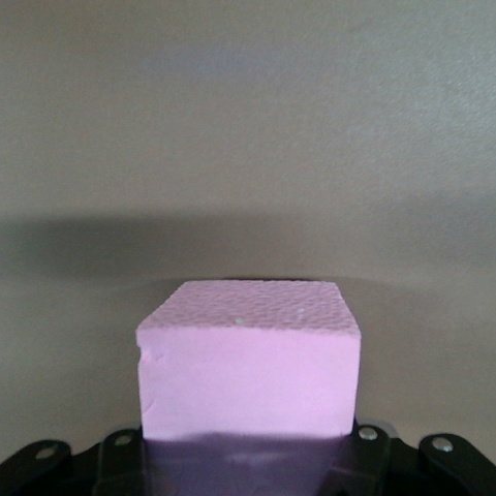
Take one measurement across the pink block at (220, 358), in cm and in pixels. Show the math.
Real span ≈ 5.5 cm
Opposite edges: (140, 360), (359, 357)
Apparent span = √((359 − 140)² + (360 − 357)²) = 219 px
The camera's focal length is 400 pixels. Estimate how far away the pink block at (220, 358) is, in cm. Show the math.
Distance from the camera = focal length × real span / apparent span = 400 × 5.5 / 219 = 10.0 cm
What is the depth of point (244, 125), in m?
0.166
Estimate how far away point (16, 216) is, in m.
0.180
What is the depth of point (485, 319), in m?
0.179
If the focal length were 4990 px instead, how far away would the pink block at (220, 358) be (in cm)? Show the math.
Distance from the camera = focal length × real span / apparent span = 4990 × 5.5 / 219 = 125.3 cm
